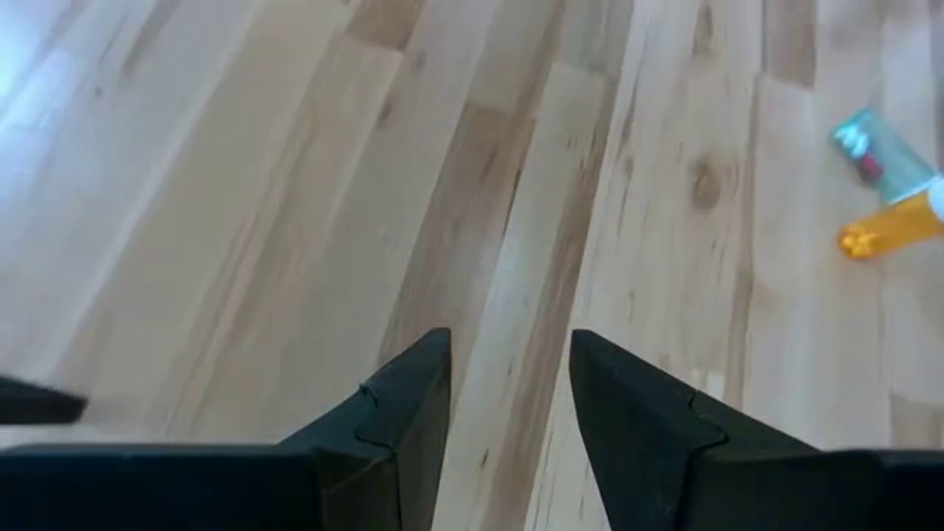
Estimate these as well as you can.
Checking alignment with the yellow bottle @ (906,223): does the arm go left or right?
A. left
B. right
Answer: B
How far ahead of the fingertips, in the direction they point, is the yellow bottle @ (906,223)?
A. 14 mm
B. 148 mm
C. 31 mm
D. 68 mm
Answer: B
